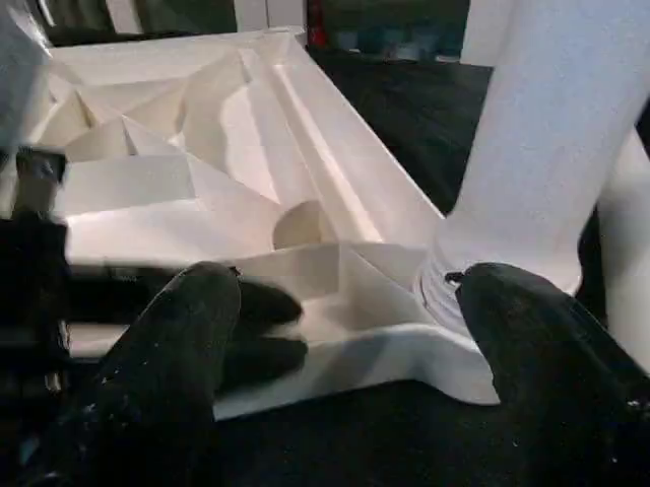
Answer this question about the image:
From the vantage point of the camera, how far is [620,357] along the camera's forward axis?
0.061m

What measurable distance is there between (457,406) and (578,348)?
92mm

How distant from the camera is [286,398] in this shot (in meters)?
0.146

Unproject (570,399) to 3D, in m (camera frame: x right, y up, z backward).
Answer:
(0.039, -0.024, -0.063)

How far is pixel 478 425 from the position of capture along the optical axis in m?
0.138

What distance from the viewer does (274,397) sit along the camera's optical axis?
0.144 m

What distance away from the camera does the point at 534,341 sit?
0.072 metres

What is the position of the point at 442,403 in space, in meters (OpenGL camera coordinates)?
(0.043, -0.057, -0.145)

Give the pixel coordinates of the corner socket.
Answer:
[436,296]

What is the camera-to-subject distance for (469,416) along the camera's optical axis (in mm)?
141

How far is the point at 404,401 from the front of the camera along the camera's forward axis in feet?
0.479

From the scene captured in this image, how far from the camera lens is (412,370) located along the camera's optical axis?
0.152 m
